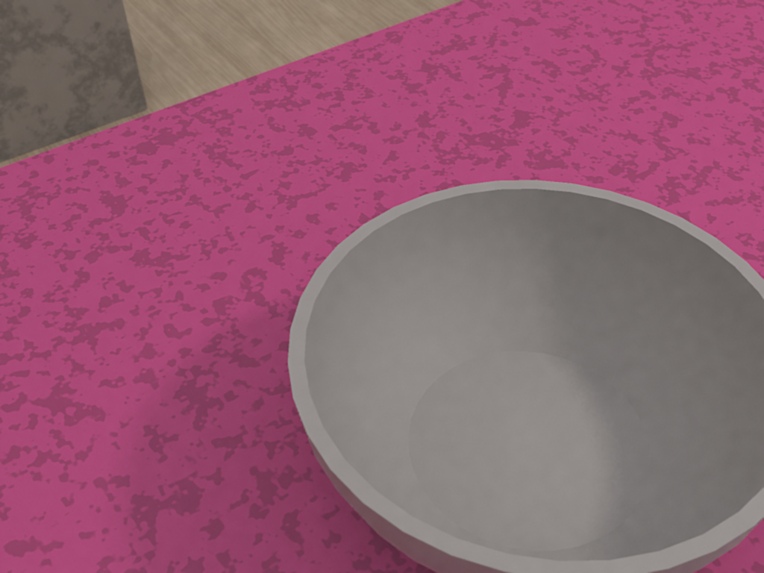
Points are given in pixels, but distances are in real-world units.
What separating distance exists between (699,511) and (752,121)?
5.98 inches

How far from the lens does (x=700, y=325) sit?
0.193 metres

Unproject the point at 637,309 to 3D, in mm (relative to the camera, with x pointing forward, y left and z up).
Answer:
(204, -56, -5)

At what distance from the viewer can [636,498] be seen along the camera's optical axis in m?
0.183

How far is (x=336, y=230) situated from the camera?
0.810 feet

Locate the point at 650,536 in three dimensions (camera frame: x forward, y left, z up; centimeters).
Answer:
(17.2, -5.0, -4.6)

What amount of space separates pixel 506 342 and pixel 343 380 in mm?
43

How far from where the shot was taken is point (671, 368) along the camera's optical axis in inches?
7.75

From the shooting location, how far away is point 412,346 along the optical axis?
0.205 meters

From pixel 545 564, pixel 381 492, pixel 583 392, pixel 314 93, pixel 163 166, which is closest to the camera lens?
pixel 545 564

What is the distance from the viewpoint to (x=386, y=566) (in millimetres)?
178

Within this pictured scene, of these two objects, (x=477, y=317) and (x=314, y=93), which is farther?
(x=314, y=93)

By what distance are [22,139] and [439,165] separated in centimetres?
153.0

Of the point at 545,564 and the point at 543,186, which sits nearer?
the point at 545,564

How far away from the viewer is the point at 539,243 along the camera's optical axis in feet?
0.685

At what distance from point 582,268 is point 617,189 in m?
0.058

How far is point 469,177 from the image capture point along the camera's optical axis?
26.2 cm
